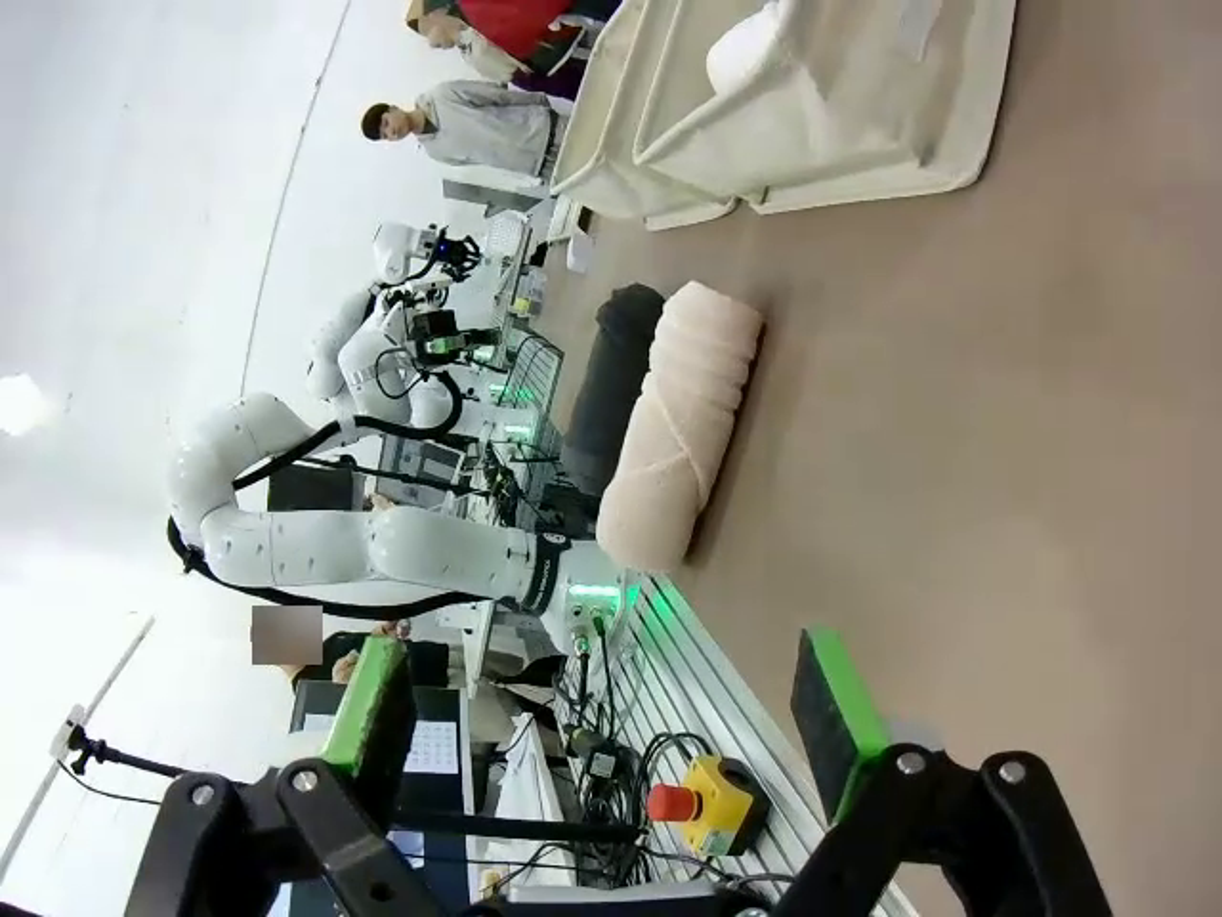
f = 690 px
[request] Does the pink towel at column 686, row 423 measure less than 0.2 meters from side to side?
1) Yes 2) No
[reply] 1) Yes
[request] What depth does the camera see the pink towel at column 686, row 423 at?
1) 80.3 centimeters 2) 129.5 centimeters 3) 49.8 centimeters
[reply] 3) 49.8 centimeters
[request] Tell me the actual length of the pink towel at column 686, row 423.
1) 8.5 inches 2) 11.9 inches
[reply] 1) 8.5 inches
